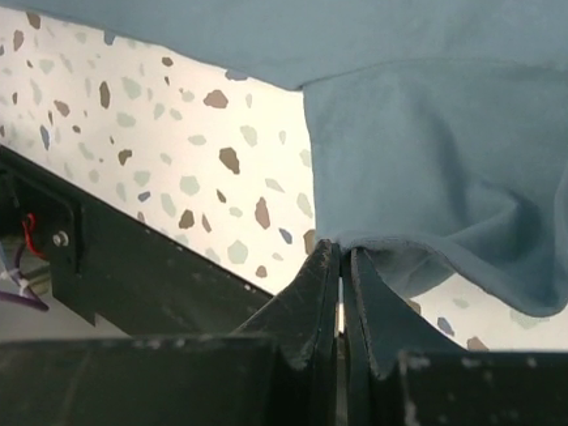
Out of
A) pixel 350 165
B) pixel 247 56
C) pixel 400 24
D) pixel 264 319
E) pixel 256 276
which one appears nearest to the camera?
pixel 264 319

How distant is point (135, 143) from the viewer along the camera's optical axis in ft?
1.277

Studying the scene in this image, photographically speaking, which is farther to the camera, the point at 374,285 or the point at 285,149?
the point at 285,149

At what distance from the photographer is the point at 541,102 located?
20.6 centimetres

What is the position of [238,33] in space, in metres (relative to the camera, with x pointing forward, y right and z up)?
(0.298, -0.026, 0.104)

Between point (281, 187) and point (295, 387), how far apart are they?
10.70 inches

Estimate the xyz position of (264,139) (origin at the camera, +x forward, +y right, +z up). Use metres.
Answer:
(0.311, -0.011, 0.044)

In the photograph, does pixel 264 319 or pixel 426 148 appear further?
pixel 426 148

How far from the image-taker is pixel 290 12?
0.893 ft

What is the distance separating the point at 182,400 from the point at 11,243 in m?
0.570

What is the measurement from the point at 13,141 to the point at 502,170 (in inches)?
17.68

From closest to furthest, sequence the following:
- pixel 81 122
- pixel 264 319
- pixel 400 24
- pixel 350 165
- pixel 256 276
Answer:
pixel 264 319 → pixel 400 24 → pixel 350 165 → pixel 256 276 → pixel 81 122

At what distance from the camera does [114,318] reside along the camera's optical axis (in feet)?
1.538

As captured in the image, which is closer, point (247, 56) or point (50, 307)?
point (247, 56)

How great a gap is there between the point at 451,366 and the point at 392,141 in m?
0.232

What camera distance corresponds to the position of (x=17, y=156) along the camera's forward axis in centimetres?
50.5

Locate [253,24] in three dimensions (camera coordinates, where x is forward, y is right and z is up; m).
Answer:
(0.289, -0.017, 0.107)

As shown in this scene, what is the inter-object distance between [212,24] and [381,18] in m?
0.114

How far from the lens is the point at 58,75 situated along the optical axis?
1.398 feet

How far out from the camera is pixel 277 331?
0.083 m

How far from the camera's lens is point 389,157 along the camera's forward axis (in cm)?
25.7

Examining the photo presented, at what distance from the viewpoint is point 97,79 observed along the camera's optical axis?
395mm

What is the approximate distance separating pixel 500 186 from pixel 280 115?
0.432 feet
